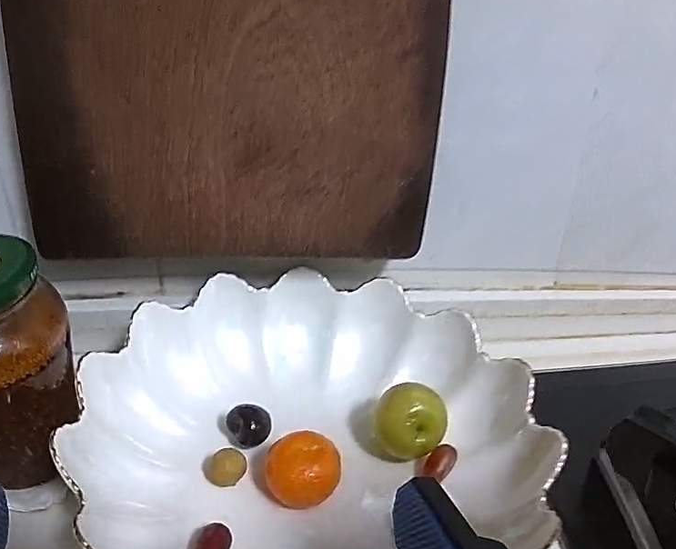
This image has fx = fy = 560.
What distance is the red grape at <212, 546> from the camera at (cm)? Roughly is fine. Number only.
26
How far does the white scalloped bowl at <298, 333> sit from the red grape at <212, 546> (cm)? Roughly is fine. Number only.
18
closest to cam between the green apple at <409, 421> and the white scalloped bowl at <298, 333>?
green apple
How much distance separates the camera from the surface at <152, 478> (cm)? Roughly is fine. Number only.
30
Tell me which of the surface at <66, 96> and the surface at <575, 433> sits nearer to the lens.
surface at <66, 96>
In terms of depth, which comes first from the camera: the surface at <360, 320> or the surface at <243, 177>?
surface at <243, 177>
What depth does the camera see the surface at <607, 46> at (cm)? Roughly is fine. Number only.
37
